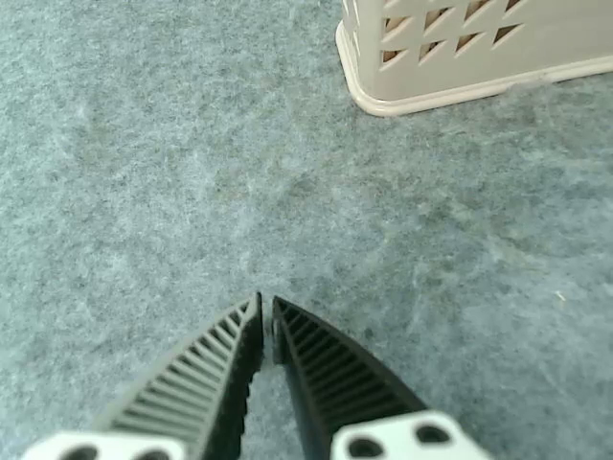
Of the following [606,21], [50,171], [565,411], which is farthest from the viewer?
[50,171]

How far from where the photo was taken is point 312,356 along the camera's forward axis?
99 mm

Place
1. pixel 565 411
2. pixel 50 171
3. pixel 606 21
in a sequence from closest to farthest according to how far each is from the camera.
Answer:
pixel 565 411 → pixel 606 21 → pixel 50 171

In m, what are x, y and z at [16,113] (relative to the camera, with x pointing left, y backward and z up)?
(0.131, -0.204, 0.052)

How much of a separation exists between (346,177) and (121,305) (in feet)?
0.320

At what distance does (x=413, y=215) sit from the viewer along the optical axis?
163mm

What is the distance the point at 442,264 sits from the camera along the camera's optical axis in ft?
0.507

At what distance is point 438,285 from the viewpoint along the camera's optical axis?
15.2 cm

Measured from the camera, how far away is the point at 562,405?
0.135m

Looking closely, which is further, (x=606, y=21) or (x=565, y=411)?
(x=606, y=21)

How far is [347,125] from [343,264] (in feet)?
0.198

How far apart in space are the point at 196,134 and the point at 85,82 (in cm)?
6.6

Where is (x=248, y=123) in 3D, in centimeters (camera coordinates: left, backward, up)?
(2.1, -18.7, 4.4)

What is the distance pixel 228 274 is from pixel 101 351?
0.170 feet

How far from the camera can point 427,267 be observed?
0.155m

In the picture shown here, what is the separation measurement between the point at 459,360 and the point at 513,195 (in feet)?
0.211

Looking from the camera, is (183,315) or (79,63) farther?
(79,63)

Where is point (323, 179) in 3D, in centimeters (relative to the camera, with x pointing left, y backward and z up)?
(-1.0, -17.2, 1.8)

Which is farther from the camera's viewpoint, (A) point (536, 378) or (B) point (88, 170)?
(B) point (88, 170)

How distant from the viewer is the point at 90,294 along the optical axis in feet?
0.538

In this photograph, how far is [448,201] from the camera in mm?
163

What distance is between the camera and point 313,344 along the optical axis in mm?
103

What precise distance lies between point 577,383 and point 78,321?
170mm
